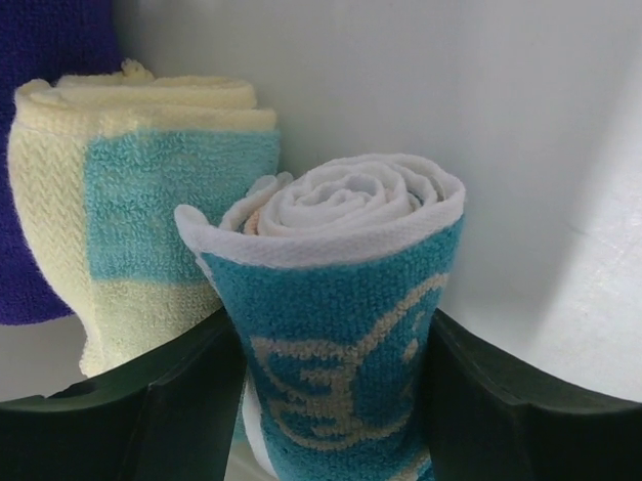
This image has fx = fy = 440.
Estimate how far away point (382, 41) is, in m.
0.12
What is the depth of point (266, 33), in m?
0.13
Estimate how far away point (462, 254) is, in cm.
14.3
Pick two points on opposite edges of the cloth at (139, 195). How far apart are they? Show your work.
Real size ≈ 6.9 cm
Edge pixels: (28, 243), (278, 137)
Size in the image = √((278 − 28)² + (243 − 137)²) = 272 px
